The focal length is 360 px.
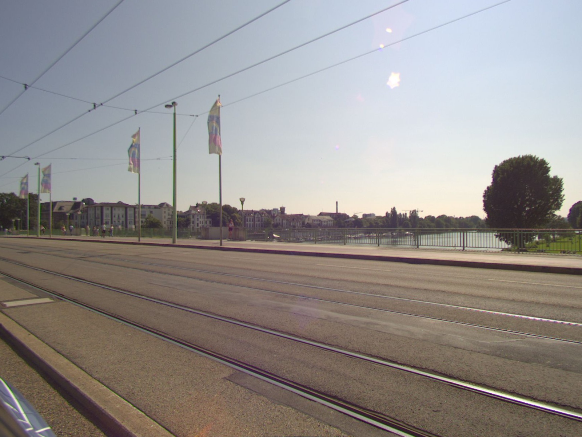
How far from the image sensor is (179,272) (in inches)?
428

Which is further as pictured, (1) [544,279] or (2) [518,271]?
(2) [518,271]

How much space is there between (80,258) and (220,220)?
927 cm

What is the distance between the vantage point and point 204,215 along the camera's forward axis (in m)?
33.8

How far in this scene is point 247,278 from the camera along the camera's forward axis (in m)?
9.78

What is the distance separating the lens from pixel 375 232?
21672mm

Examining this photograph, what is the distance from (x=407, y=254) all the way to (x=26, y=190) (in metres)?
63.7

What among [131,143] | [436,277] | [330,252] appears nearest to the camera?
[436,277]

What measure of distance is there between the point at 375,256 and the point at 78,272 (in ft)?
37.1

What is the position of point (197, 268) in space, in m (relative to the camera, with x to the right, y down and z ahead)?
(-3.00, 1.57, 11.82)

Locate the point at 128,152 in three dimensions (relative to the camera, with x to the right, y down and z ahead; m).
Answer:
(-13.96, -5.57, 31.74)

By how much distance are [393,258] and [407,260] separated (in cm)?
67

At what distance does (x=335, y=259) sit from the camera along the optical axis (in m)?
16.4

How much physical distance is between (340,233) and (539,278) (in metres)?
14.1

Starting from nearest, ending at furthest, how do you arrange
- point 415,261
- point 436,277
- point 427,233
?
1. point 436,277
2. point 415,261
3. point 427,233

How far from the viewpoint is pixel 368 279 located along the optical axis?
394 inches

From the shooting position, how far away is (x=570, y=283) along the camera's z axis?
8.96 metres

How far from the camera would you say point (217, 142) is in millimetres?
24072

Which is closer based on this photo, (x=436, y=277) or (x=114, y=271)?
(x=436, y=277)

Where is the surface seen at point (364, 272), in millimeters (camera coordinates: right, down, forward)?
(2311, 1636, 11303)

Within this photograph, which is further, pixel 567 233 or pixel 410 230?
pixel 410 230

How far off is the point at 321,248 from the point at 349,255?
4.24m

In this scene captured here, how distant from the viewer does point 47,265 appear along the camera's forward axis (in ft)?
44.9
